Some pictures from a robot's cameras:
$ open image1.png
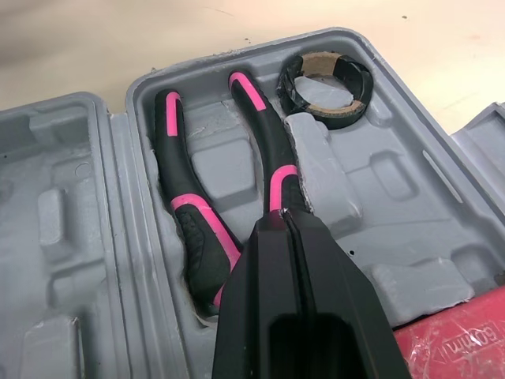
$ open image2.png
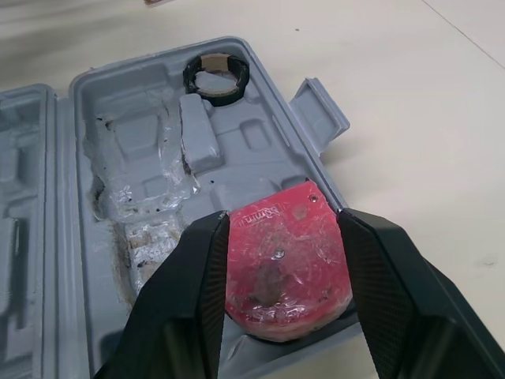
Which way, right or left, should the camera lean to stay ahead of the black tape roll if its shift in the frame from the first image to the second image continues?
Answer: left
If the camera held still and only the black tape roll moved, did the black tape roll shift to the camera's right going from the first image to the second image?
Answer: no
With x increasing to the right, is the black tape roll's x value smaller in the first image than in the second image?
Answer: no
